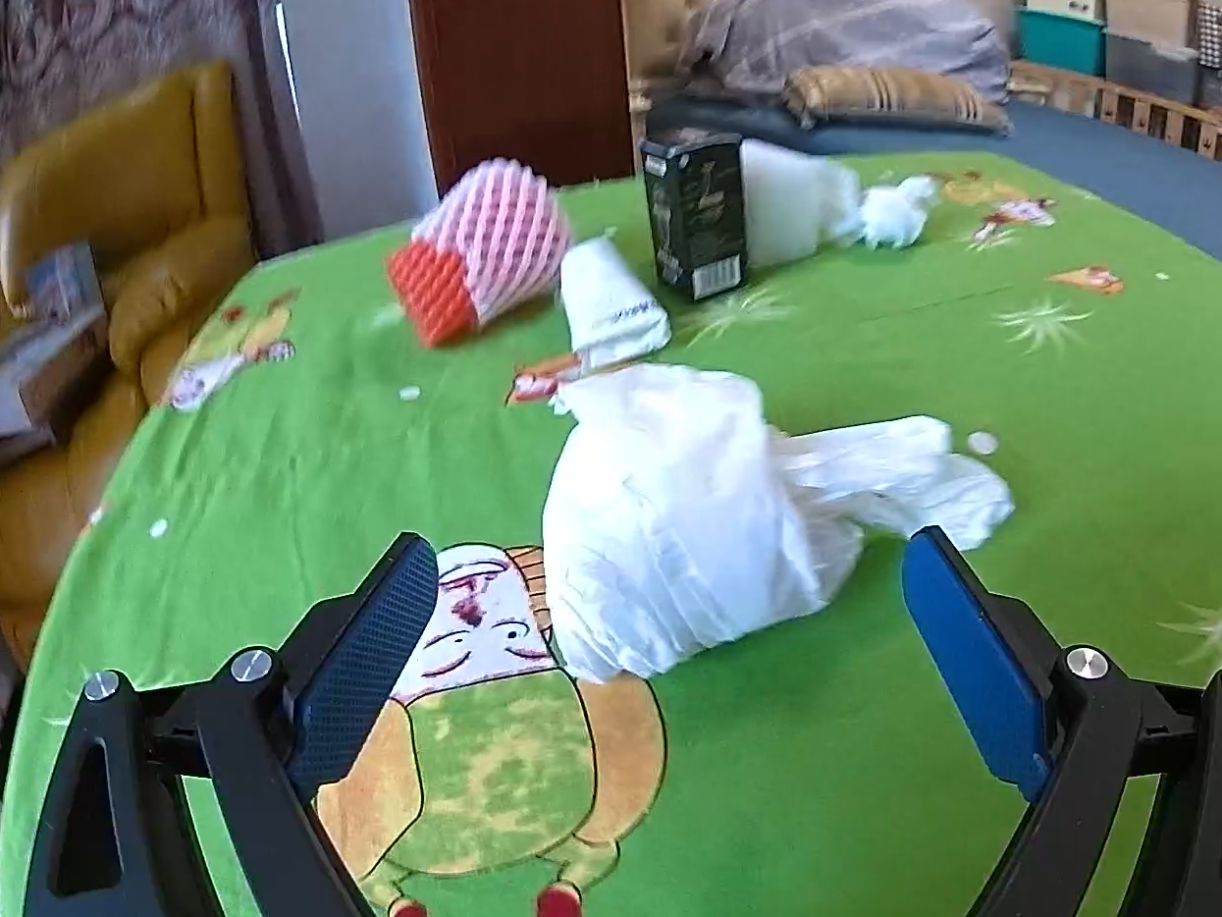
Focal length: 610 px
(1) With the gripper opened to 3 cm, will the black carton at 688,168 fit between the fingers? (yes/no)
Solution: no
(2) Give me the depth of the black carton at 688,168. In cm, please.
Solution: 28.1 cm
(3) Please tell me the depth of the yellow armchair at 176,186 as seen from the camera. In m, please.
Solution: 1.021 m
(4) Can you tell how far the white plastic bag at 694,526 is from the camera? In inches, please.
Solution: 5.2 in
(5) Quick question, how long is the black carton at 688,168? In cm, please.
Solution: 8.9 cm
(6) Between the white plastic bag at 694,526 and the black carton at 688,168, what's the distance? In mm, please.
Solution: 200 mm
